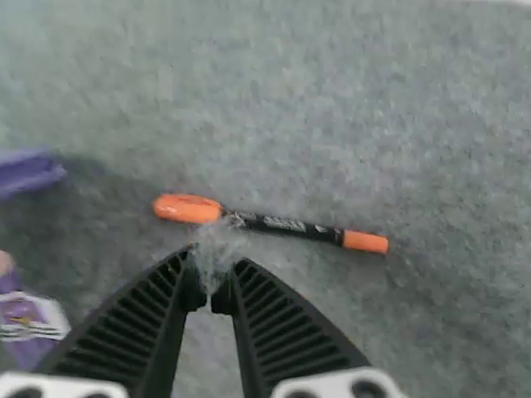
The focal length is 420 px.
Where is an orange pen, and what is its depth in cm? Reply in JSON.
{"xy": [175, 207], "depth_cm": 25.9}
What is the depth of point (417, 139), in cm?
29.1
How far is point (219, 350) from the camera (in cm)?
23.2
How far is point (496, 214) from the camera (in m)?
0.27
